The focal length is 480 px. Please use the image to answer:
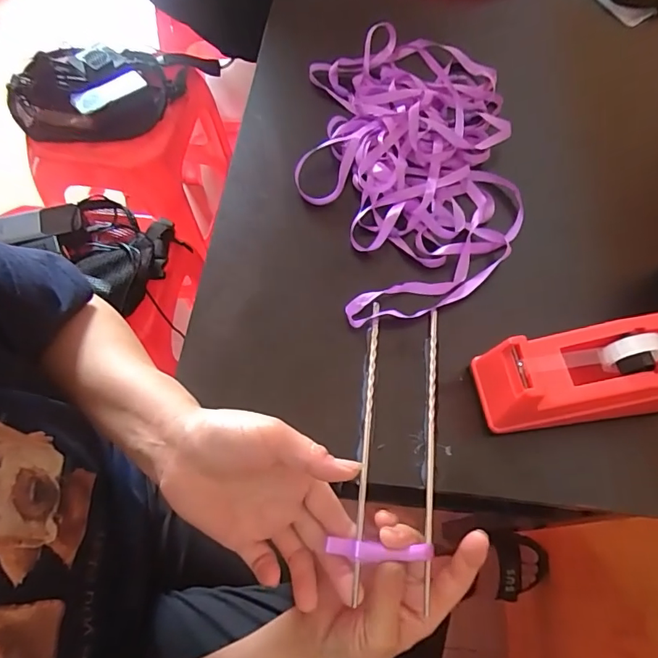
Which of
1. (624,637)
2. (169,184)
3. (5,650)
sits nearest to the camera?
(5,650)

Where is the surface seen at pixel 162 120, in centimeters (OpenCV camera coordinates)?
(-32.1, -40.2, 92.7)

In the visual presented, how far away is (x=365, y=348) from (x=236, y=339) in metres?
0.107

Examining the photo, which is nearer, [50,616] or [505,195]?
[50,616]

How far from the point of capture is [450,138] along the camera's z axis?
47.3 centimetres

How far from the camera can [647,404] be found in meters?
0.345

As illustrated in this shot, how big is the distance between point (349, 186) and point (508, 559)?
28.25 inches

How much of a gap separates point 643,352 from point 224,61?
1.146 metres

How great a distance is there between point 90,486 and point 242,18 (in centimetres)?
102.1

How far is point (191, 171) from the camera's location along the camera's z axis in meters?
1.493

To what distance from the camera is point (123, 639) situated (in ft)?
1.355

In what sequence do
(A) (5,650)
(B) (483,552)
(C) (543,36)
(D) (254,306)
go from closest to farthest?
(A) (5,650) → (B) (483,552) → (D) (254,306) → (C) (543,36)

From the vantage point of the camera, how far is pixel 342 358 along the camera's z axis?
391mm

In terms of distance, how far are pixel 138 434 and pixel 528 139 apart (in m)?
0.584

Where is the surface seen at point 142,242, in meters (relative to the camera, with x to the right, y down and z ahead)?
(-0.287, -0.132, 0.738)

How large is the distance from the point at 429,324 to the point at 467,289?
48 millimetres

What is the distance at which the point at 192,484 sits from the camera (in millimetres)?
299

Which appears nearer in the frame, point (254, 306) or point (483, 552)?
point (483, 552)

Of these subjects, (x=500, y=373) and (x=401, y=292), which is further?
(x=401, y=292)

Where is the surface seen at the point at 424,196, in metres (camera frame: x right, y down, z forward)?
(0.089, -0.123, 0.447)

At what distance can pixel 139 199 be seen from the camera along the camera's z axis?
3.075 feet

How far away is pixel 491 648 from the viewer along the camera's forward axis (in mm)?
917

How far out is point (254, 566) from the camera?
32.4cm
